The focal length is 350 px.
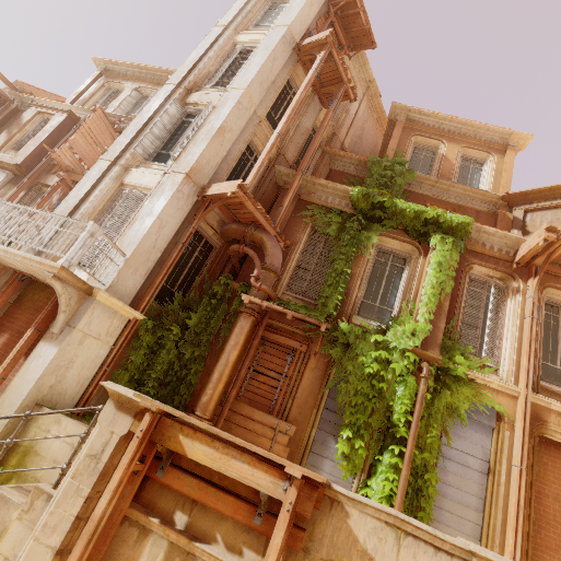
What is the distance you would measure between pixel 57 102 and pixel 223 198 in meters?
15.3

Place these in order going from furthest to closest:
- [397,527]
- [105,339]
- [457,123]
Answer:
[457,123]
[105,339]
[397,527]

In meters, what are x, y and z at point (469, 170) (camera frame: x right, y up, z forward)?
(8.77, 5.13, 15.80)

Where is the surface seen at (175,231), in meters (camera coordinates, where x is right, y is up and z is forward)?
(-2.83, 1.34, 9.49)

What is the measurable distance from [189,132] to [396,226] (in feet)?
23.5

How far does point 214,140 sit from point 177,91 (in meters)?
3.40

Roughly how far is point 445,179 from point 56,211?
46.6 feet

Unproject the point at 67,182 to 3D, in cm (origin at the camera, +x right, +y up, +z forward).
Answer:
(-939, 437, 1551)

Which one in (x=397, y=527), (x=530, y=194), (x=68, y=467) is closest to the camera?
(x=397, y=527)

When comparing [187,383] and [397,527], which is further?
[187,383]

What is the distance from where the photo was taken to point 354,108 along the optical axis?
1725 cm

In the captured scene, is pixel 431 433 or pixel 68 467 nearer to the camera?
pixel 68 467

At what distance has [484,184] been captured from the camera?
1506cm

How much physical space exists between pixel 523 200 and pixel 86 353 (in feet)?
51.7

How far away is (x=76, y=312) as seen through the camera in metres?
7.79

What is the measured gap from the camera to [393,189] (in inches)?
572

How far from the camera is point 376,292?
35.9 ft

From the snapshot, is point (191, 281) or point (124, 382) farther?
point (191, 281)

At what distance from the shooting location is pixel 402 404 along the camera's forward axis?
8739mm

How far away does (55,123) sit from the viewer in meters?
17.8

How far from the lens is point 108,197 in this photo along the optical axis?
33.4ft

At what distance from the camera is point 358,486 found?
27.8 ft

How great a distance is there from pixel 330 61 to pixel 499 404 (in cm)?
1276
